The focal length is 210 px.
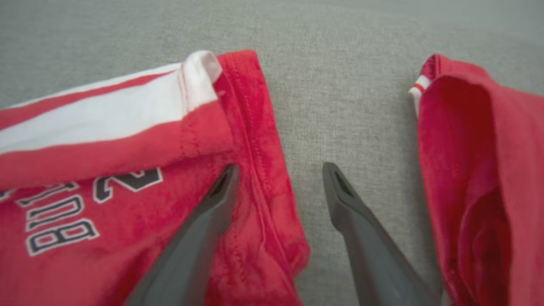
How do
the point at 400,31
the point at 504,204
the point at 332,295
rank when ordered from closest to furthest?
the point at 504,204, the point at 332,295, the point at 400,31

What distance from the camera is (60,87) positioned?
0.125 meters

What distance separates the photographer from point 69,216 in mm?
83

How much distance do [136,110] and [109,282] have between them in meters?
0.064

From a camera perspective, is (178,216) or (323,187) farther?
(323,187)

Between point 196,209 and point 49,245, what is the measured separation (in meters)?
0.062

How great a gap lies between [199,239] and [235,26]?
15.2 centimetres

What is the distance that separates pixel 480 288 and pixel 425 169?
5.1 cm

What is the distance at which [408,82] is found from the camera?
138mm

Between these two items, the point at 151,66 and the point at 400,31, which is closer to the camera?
the point at 151,66

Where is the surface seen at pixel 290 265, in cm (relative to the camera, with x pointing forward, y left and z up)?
(8.9, -0.8, -4.9)

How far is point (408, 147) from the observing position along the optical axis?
0.119 m

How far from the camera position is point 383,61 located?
0.146 m

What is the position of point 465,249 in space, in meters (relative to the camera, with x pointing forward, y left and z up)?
(0.081, -0.079, -0.040)

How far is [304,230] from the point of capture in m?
0.101

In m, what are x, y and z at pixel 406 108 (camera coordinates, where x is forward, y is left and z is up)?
(0.129, -0.085, 0.027)

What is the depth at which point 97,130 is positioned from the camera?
78 mm

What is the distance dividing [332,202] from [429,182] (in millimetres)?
50

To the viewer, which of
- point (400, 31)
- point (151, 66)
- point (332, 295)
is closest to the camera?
point (332, 295)

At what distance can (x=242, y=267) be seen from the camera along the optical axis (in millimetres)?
85

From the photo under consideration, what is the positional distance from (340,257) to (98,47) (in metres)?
0.201

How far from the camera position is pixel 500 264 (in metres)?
0.069

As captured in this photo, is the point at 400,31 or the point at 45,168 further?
the point at 400,31
